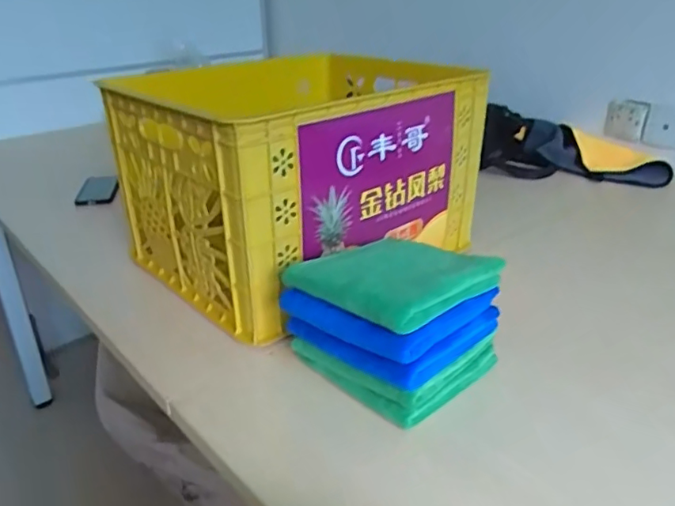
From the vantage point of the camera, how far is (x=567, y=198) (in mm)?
1320

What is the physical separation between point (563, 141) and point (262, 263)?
1.114 meters

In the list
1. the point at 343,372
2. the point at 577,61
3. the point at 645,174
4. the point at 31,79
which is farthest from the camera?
the point at 31,79

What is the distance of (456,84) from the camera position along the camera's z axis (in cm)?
85.0

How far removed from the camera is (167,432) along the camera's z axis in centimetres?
139.0

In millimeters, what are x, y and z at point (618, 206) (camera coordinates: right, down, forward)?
(622, -103, 1284)

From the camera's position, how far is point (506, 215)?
1241mm

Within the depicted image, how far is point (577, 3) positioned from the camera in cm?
145.7

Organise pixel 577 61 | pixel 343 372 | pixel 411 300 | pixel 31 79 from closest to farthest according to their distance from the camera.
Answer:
1. pixel 411 300
2. pixel 343 372
3. pixel 577 61
4. pixel 31 79

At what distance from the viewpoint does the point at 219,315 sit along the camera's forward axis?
2.498 feet

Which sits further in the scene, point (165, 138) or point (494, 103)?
point (494, 103)

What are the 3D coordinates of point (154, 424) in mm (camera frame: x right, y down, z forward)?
(-454, 428, 1400)

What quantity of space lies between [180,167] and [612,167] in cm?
112.9

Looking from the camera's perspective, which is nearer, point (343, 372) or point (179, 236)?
point (343, 372)

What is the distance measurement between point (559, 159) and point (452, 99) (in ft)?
2.551

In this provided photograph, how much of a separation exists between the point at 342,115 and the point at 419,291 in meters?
0.273

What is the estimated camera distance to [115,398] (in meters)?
1.443

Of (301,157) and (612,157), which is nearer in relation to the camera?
(301,157)

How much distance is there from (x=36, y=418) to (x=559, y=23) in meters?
2.105

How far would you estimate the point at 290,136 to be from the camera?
2.126 ft

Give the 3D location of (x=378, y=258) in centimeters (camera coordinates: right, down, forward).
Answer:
(4.6, 0.6, 64.8)

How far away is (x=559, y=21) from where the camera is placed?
1.507 metres

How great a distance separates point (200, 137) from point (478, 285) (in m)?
0.344
